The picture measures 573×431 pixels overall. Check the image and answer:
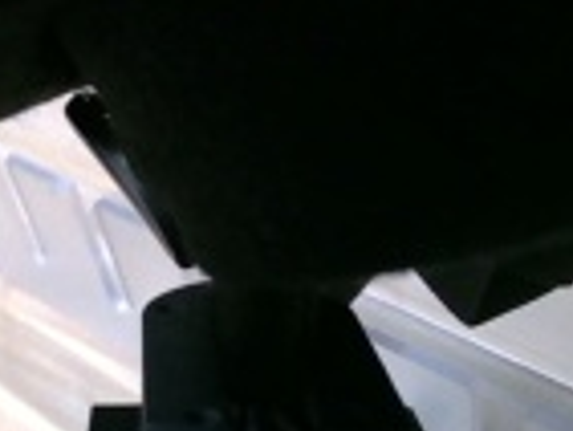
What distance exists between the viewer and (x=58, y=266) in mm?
268

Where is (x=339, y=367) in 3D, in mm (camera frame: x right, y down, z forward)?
(5, 15, 89)

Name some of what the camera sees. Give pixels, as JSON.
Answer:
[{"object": "cap", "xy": [444, 22]}]

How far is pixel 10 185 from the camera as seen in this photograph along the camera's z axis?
0.258 meters

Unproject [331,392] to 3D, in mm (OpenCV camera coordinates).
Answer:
(4, 17, 84)

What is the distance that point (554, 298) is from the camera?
0.239 meters

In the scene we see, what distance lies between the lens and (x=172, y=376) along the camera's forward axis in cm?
8.4

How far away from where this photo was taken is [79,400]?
0.842 ft

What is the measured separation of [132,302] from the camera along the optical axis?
0.831 ft

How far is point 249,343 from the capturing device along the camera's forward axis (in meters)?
0.090

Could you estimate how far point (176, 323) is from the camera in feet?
0.311

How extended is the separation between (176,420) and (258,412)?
13 millimetres
